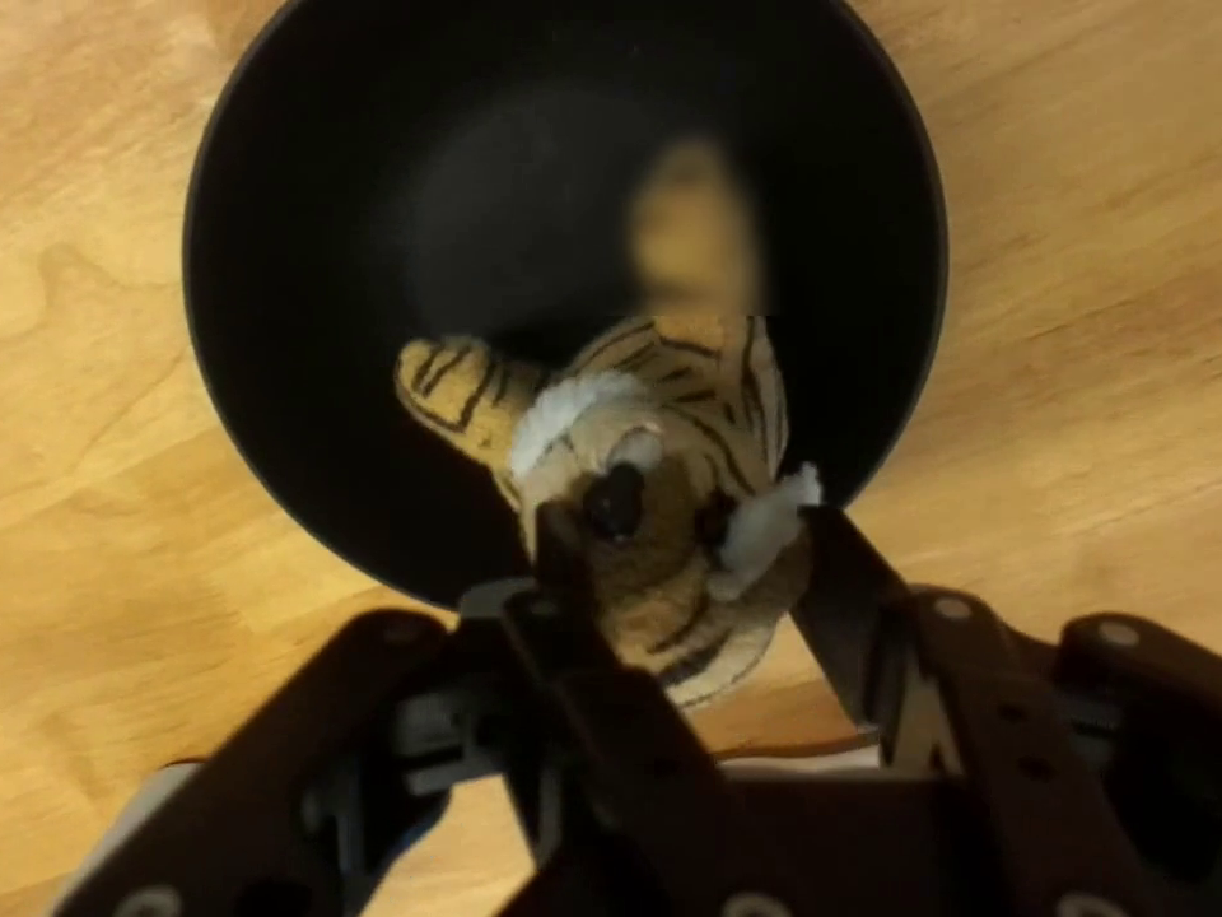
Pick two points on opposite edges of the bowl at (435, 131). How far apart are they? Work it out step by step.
Physical span ≈ 16.9 cm
Edge pixels: (187, 303), (942, 303)
Span in the image = 942 - 187 = 755 px
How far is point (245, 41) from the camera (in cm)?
25.1
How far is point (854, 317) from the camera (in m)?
0.225
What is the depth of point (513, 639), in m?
0.119
